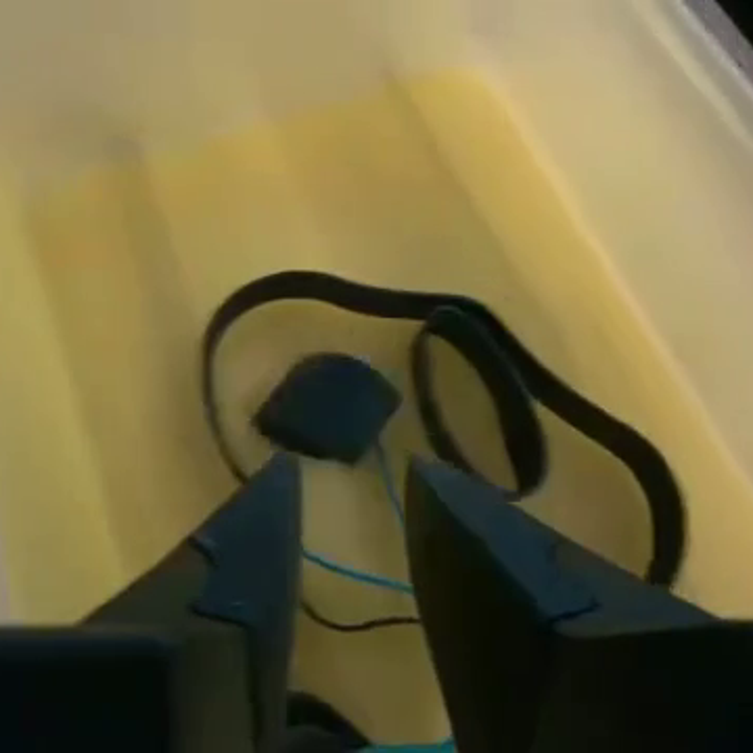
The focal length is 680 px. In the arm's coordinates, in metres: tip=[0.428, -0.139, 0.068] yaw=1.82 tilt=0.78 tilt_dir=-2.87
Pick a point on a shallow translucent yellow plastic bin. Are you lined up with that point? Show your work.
Shallow translucent yellow plastic bin: pixel (528, 155)
Where the gripper would land if lowered vertically: (345, 560)
Gap right in the image ≈ 0.065 m
Gap up in the image ≈ 0.134 m
Image right, in the arm's axes = (cos(yaw), sin(yaw)) = (cos(1.82), sin(1.82)) = (-0.247, 0.969)
Image up, in the arm's axes = (-sin(yaw), cos(yaw)) = (-0.969, -0.247)
Move = gap right × image right + gap up × image up = 0.065 × (-0.247, 0.969) + 0.134 × (-0.969, -0.247) = (-0.146, 0.030) m
Target = tip + move = (0.428, -0.139) + (-0.146, 0.030) = (0.282, -0.109) m
Length of the move = √((-0.146)² + 0.030²) = 0.149 m
Lined up (within 0.02 m)? 0.149 ≥ 0.02, so no
